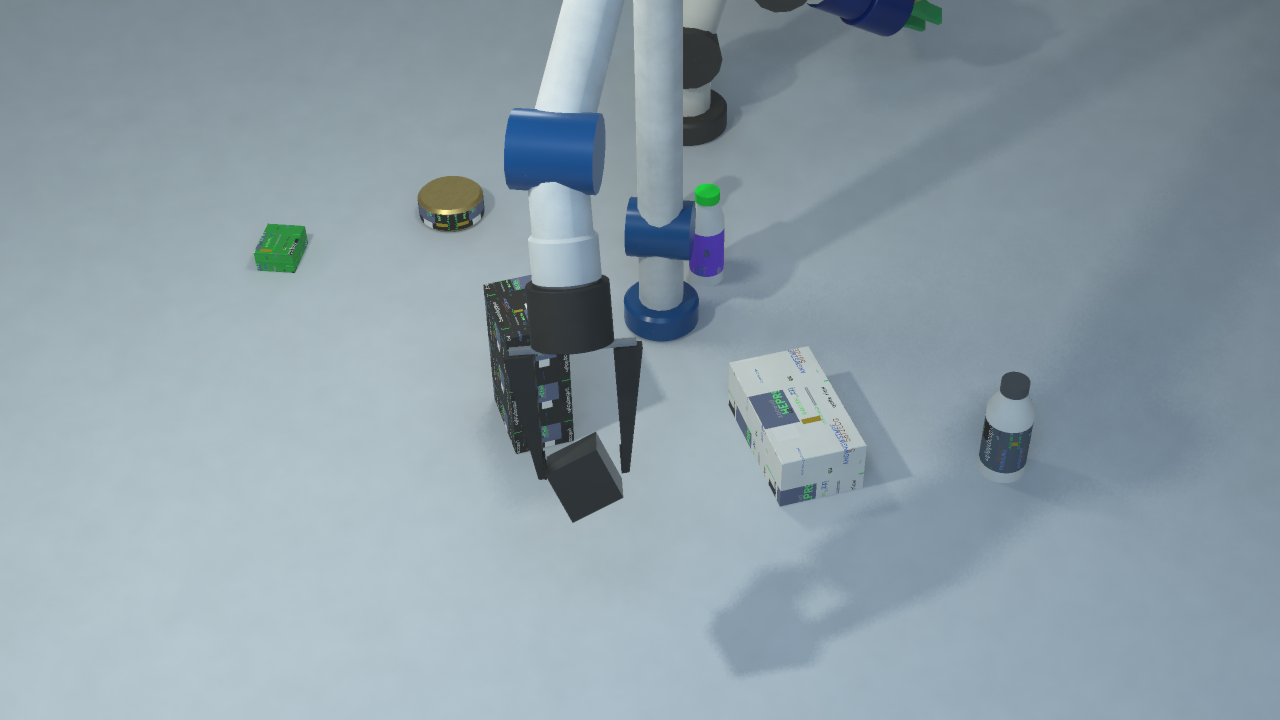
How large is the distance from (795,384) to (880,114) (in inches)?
26.26

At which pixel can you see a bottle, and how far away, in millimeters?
(708, 237), 2016 millimeters

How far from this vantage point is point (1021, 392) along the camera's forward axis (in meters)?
1.727

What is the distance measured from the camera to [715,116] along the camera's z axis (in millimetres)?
2294

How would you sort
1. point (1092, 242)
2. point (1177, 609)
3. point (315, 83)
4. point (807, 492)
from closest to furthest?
1. point (1177, 609)
2. point (807, 492)
3. point (1092, 242)
4. point (315, 83)

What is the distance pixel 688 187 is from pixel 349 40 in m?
0.645

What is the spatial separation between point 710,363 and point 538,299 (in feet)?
1.874

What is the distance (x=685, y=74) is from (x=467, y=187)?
1.088ft

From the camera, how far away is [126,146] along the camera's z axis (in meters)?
2.324

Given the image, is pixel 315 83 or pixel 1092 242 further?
pixel 315 83

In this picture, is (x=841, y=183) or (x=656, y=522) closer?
(x=656, y=522)

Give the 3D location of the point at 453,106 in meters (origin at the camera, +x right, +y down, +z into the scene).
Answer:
(-0.267, -0.363, 2.389)

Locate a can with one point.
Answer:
(451, 203)

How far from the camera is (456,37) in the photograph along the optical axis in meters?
2.537

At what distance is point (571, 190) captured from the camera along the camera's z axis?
4.565ft

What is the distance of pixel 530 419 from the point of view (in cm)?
145.8

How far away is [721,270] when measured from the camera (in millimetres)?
2062

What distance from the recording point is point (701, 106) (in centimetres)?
229.1

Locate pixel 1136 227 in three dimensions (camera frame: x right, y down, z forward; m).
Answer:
(0.637, -0.170, 2.144)
